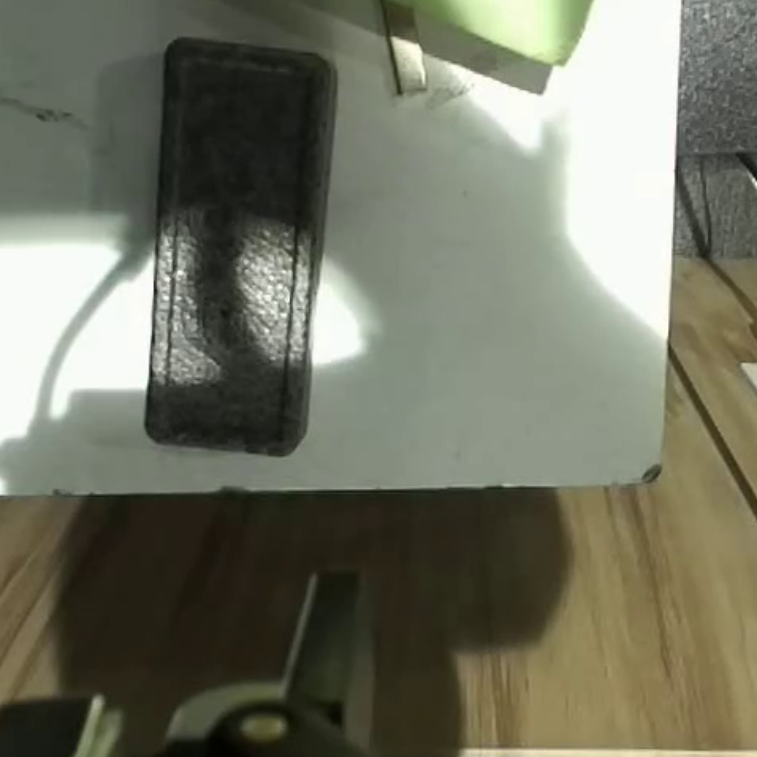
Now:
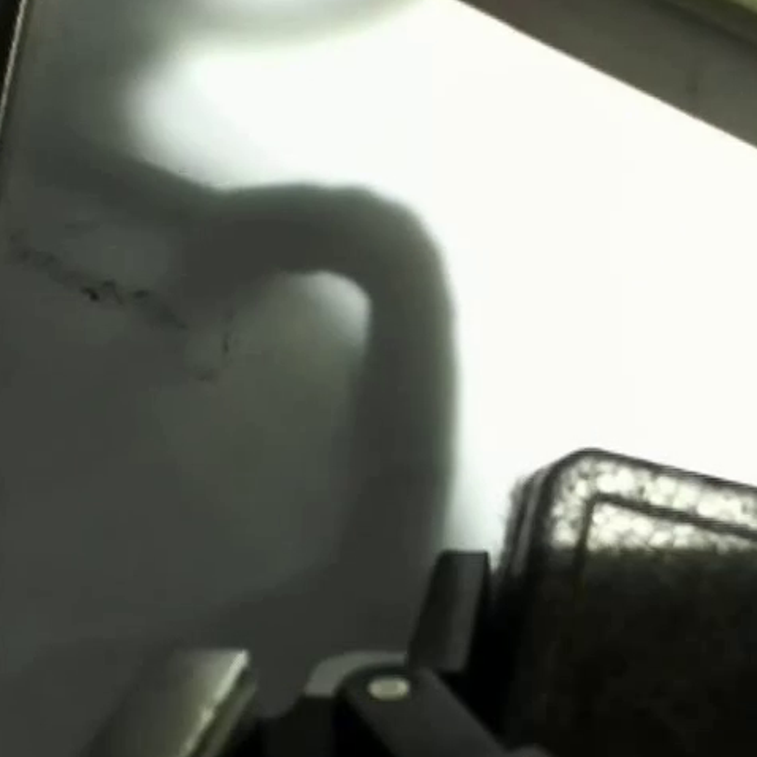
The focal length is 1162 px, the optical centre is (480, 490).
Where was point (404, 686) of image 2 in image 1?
on the gripper
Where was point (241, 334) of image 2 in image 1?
[120, 131]
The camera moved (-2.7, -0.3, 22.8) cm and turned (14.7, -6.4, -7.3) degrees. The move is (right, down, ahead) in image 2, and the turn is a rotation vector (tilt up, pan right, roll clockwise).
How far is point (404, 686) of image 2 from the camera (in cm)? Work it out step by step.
Match in image 1: it moves with the camera, so can't triangulate
Depth by eye: about 12.1 cm
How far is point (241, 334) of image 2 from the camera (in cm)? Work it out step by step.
Match in image 1: (120, 131)
Lens distortion: small
With the camera's turn undone = (120, 131) rotated by (-14.7, 6.4, 7.3) degrees = (298, 413)
Shift in y = 413 - 334 = 79 px
Pixels from centre = 413 - 490 = -77 px
Depth = (focal length * move down - pixels from centre * move ahead) / shift = (1162 * (-0.3) - (-77) * 22.8) / 79 = (-348.6 - (-1755.6)) / 79 = 1407 / 79 = 17.8 cm
